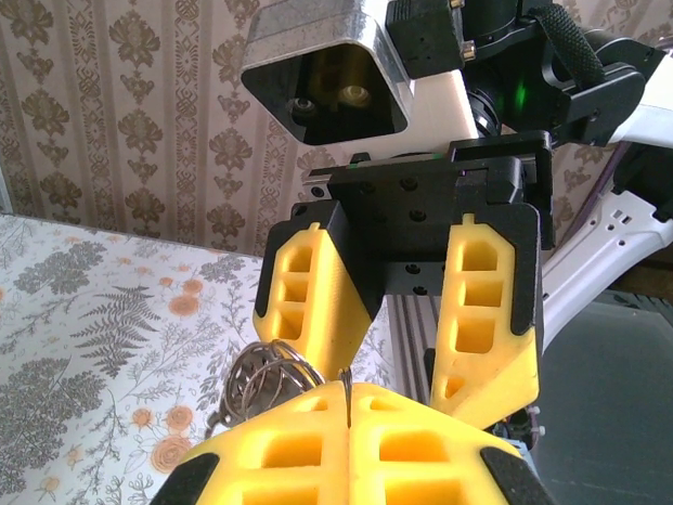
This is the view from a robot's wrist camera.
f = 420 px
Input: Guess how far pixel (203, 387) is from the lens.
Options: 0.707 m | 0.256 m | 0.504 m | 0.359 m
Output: 0.504 m
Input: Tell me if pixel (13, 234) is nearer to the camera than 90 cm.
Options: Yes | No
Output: Yes
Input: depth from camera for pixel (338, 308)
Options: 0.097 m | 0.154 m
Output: 0.154 m
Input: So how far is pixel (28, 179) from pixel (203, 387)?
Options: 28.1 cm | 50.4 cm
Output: 50.4 cm
